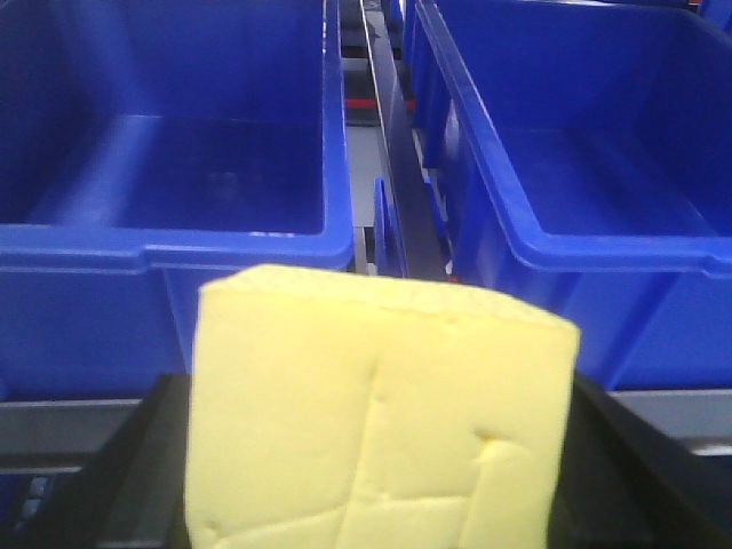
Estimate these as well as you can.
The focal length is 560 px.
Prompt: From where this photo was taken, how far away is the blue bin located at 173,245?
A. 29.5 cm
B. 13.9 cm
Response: A

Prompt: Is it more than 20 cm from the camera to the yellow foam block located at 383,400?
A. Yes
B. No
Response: B

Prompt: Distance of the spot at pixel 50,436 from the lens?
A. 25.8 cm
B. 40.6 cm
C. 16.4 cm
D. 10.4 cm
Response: B

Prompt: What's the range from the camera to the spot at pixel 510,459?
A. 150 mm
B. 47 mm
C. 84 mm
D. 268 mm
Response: C

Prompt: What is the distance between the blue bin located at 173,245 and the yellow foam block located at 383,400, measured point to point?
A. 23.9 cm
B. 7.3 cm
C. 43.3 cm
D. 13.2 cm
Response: A

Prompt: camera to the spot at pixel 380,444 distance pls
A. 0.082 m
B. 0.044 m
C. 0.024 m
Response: A

